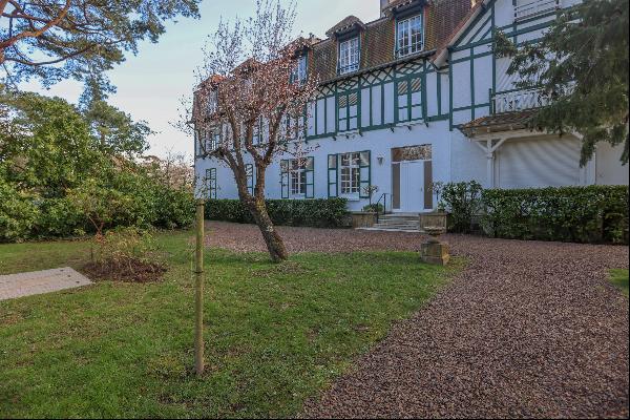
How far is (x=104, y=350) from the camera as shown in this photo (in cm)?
370

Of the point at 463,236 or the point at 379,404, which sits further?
the point at 463,236

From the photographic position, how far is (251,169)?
21.1m

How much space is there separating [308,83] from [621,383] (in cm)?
975

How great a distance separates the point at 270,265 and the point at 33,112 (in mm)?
12214

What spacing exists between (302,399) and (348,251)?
595 centimetres

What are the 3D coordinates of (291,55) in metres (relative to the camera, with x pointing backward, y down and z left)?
(-8.98, -3.50, 0.53)

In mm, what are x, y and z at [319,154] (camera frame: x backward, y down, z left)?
(-17828, -2471, -212)

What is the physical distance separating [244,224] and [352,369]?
50.6 feet

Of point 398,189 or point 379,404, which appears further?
point 398,189

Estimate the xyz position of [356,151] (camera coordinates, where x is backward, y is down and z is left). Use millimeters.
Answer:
(-16406, -2404, -1711)

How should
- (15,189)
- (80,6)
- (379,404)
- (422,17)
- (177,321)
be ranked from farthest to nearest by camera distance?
1. (422,17)
2. (15,189)
3. (80,6)
4. (177,321)
5. (379,404)

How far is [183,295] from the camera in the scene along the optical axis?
532 centimetres

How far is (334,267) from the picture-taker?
268 inches

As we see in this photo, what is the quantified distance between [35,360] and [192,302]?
172 cm

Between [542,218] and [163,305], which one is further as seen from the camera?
[542,218]

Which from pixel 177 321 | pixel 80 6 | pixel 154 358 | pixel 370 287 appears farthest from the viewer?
pixel 80 6

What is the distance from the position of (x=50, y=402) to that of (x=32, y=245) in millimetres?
10146

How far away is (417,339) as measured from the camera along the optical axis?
3811 mm

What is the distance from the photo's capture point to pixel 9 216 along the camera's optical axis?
446 inches

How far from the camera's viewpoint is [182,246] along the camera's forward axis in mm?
10141

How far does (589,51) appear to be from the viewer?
2.95 metres

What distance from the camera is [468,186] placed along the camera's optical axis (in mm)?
12273
